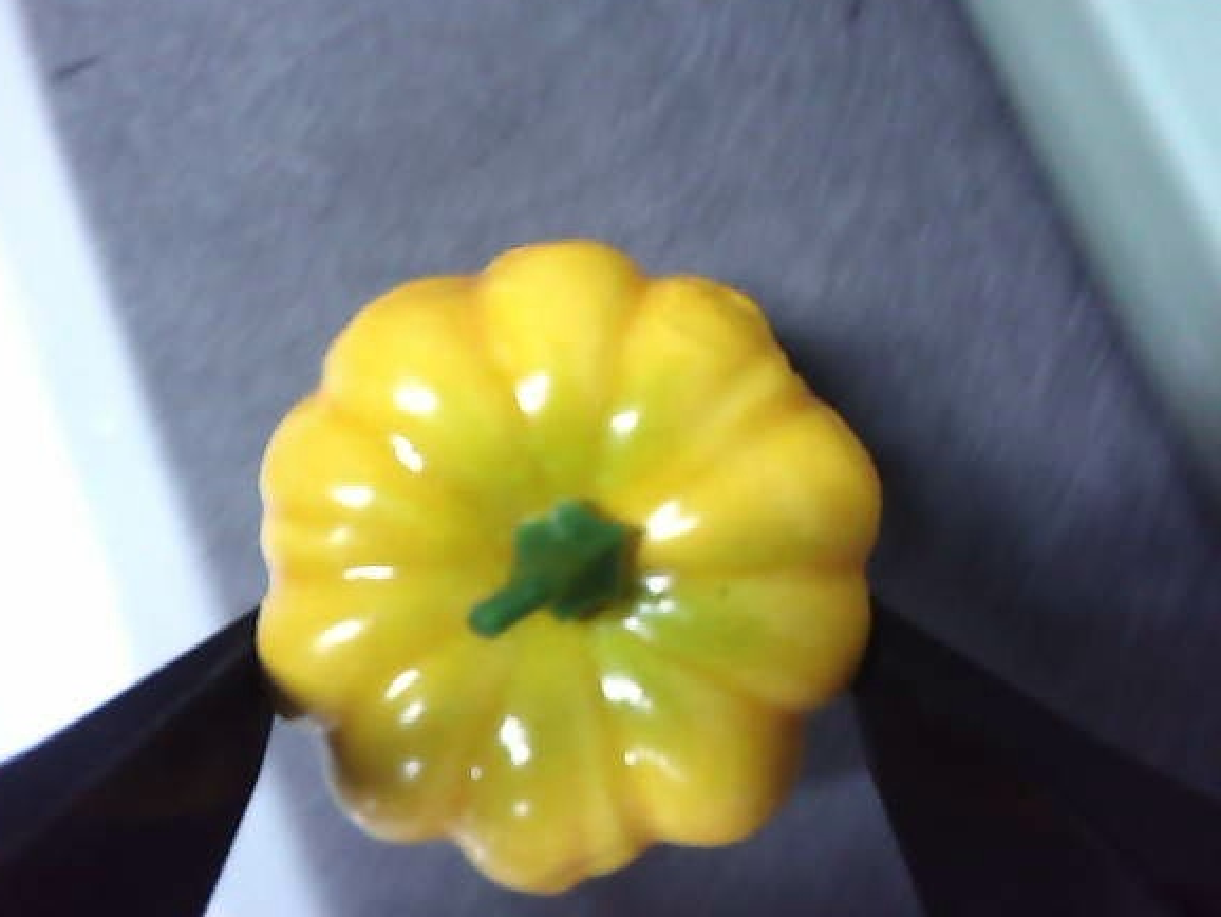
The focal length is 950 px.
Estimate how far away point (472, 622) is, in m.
0.094
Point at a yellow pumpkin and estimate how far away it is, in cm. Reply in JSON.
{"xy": [567, 537], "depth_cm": 9.3}
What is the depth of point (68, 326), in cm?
17.3
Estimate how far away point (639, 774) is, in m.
0.094
